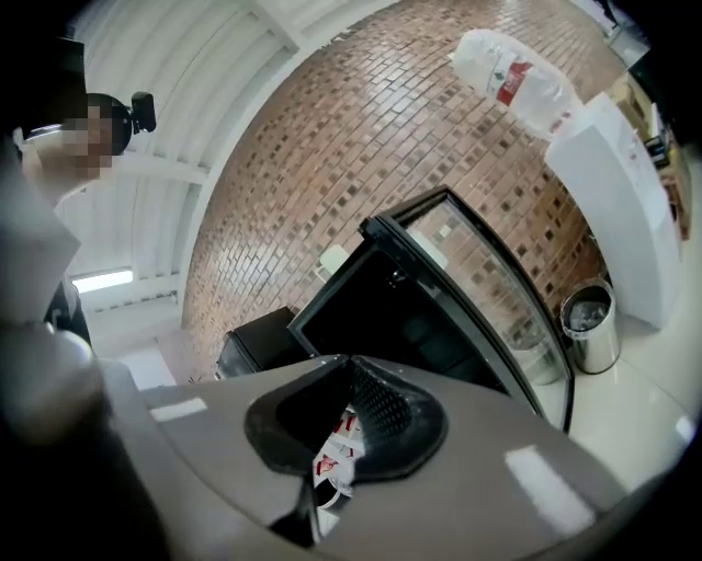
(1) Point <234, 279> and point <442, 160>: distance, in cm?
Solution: 145.6 cm
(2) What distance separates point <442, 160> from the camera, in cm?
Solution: 55.8 cm
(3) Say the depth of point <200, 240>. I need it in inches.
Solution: 47.7 in
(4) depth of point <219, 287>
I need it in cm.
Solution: 117.1 cm
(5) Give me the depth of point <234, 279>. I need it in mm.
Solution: 1081 mm
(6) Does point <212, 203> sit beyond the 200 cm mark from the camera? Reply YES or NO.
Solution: NO
